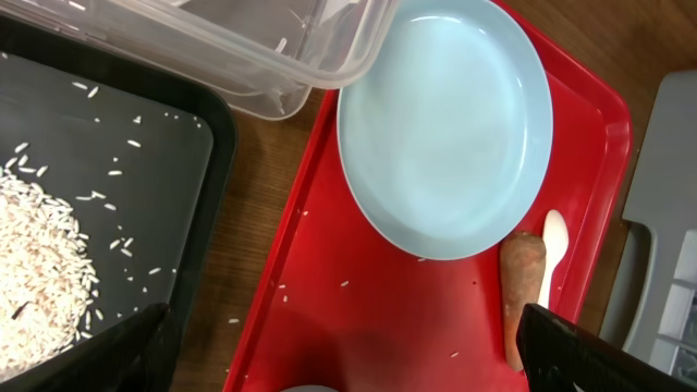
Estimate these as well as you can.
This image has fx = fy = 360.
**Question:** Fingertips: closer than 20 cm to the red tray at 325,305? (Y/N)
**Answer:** Y

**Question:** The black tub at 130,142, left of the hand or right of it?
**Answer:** Left!

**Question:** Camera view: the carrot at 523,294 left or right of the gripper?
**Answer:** Right, as far as I can tell.

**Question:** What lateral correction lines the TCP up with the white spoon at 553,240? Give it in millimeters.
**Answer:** Roughly 186 mm right.

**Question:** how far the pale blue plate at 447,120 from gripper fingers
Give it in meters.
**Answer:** 0.207 m.

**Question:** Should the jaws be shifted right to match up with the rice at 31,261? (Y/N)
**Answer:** N

